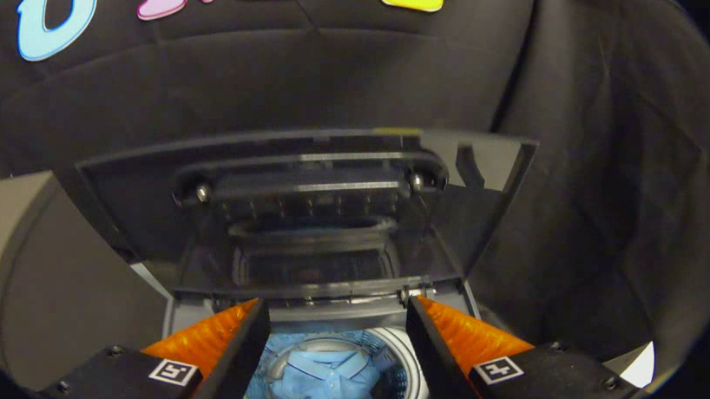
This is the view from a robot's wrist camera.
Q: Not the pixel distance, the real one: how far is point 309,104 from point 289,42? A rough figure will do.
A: 172 mm
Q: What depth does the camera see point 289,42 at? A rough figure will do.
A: 486 mm
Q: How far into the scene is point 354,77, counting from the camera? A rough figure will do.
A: 582 mm
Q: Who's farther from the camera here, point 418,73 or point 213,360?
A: point 418,73
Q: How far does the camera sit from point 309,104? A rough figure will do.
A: 607 mm
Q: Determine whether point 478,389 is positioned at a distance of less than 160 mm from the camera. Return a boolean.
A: true
